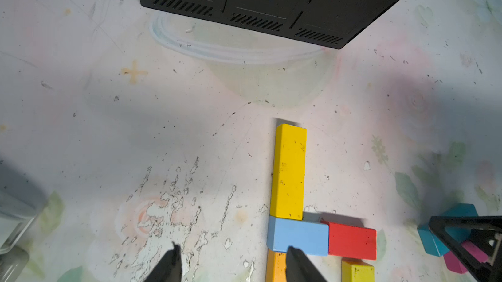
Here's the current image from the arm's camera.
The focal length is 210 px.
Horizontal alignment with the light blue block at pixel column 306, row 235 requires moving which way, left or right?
Right.
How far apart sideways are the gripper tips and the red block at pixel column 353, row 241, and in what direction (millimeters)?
124 mm right.
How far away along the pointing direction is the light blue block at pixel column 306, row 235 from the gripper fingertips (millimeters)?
76 mm.
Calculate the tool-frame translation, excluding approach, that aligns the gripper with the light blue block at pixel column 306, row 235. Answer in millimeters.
70 mm right; 90 mm down.
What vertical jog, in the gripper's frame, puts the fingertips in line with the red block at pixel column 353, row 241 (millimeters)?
106 mm down.
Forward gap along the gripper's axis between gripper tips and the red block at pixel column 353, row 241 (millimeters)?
81 mm.
